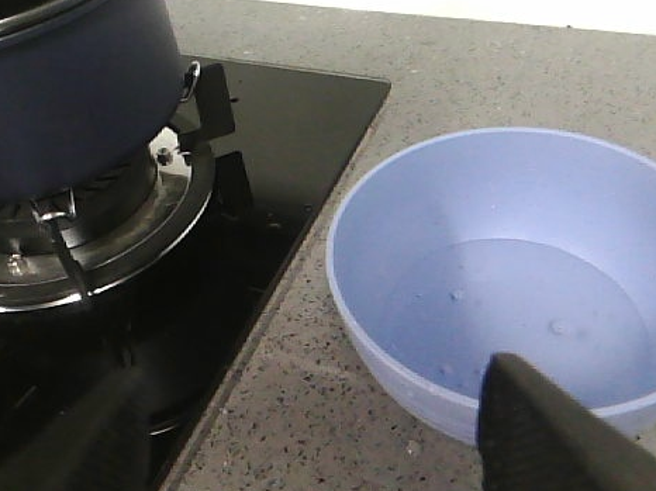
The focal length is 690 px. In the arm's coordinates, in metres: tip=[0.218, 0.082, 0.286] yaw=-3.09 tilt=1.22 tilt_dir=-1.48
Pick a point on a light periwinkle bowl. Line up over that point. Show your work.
Light periwinkle bowl: pixel (551, 248)
Spot straight below the gripper: below the image
Gap right in the image: about 0.097 m
Gap up in the image: about 0.164 m
Image right, in the arm's axes = (cos(yaw), sin(yaw)) = (cos(-3.09), sin(-3.09)) = (-0.999, -0.052)
Image up, in the arm's axes = (-sin(yaw), cos(yaw)) = (0.052, -0.999)
Move = gap right * image right + gap up * image up = 0.097 * (-0.999, -0.052) + 0.164 * (0.052, -0.999) = (-0.088, -0.169) m
Target = tip + move = (0.218, 0.082) + (-0.088, -0.169) = (0.130, -0.087) m
Length of the move = sqrt((-0.088)^2 + (-0.169)^2) = 0.191 m
Lined up to begin with (within 0.02 m)? 0.191 >= 0.02, so no
